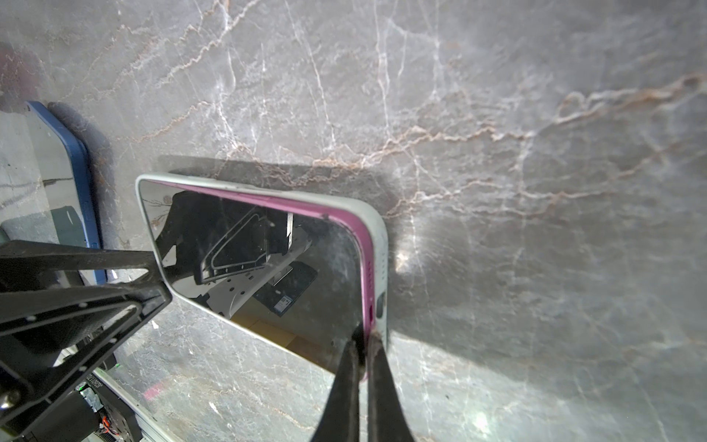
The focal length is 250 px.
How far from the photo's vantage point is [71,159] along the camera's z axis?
174 mm

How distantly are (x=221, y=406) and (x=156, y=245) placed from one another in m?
0.145

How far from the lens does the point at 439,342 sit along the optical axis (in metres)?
0.096

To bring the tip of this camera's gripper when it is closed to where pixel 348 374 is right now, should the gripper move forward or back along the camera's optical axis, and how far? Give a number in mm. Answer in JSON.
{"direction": "back", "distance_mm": 21}

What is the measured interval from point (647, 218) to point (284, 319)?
0.428 feet

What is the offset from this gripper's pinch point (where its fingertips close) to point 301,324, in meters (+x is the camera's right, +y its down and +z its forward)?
(-0.027, -0.002, 0.021)

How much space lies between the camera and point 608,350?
0.236ft

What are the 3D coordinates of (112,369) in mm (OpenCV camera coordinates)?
(-342, 201, 340)

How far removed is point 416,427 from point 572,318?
84 millimetres

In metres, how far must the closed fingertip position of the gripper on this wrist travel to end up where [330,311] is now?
0.020

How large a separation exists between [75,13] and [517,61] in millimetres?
227

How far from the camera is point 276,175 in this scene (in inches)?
4.30

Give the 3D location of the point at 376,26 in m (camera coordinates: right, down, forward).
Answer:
(0.004, -0.052, 0.075)

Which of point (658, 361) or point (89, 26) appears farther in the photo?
point (89, 26)

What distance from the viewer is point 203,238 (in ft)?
0.444

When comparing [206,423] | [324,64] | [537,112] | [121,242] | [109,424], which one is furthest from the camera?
[109,424]

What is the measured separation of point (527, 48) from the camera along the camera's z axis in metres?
0.061

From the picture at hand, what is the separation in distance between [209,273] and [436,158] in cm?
13.3

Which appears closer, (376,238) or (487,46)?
(487,46)

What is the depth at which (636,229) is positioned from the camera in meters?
0.062

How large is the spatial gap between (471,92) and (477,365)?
88 mm

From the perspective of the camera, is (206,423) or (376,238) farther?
(206,423)

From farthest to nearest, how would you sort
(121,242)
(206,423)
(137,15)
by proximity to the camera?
(206,423), (121,242), (137,15)

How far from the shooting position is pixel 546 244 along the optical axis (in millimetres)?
71

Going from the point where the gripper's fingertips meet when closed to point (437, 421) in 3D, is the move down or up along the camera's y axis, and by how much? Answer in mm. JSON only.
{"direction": "down", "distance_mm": 34}

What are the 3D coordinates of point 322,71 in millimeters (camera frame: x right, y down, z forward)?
(-14, -45, 86)

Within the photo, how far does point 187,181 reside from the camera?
0.124 metres
